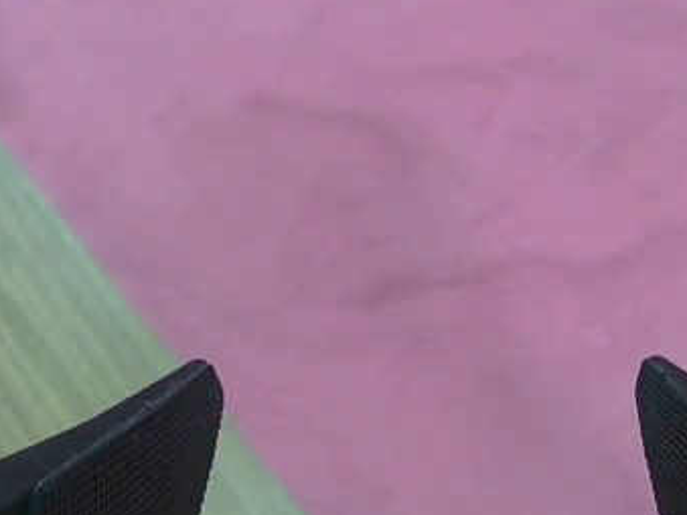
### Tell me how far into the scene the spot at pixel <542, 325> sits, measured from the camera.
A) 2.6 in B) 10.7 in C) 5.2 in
B

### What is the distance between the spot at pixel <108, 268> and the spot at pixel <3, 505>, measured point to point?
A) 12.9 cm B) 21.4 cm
B

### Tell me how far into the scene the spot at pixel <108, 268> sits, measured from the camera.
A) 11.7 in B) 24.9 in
A

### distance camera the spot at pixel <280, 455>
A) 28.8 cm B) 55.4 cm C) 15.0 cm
A

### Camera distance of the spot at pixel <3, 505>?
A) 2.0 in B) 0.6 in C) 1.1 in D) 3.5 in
D

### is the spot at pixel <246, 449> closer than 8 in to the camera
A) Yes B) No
B

